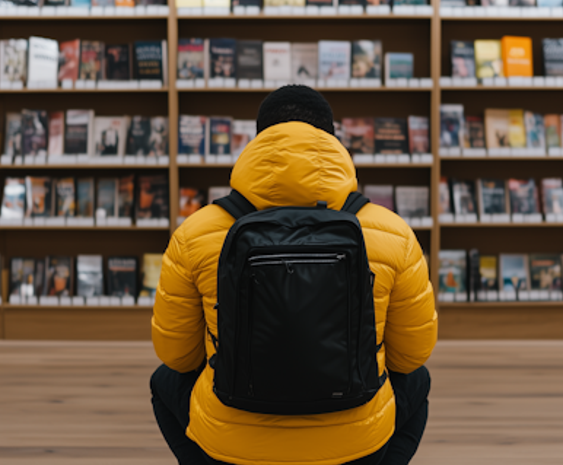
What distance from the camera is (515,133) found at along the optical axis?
162 inches

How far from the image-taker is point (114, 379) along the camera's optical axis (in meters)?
3.23

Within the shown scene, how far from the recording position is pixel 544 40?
406 centimetres

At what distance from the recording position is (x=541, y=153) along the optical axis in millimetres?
3992

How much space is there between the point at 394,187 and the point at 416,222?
1.00 ft

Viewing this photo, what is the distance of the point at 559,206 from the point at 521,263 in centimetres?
38

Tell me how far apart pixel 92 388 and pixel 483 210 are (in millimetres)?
2295

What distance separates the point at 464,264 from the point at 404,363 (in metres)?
2.69

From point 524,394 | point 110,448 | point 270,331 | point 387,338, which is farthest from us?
point 524,394

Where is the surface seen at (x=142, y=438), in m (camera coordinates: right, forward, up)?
(-0.46, 2.44, -0.68)

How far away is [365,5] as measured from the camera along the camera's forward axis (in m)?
4.04

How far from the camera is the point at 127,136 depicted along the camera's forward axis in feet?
13.7

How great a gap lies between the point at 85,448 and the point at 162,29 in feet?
8.71

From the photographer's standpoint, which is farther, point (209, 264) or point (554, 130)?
point (554, 130)

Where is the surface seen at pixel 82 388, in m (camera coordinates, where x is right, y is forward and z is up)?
(-0.83, 3.09, -0.65)

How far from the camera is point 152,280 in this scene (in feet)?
13.7

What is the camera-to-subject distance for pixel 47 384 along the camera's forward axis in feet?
10.4

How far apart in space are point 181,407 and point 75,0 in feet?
10.3

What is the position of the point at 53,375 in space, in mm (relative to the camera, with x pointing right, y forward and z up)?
(-1025, 3324, -643)

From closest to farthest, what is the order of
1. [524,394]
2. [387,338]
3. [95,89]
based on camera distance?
[387,338]
[524,394]
[95,89]

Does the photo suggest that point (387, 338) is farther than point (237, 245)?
Yes

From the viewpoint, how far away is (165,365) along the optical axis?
163cm

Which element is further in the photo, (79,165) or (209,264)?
(79,165)
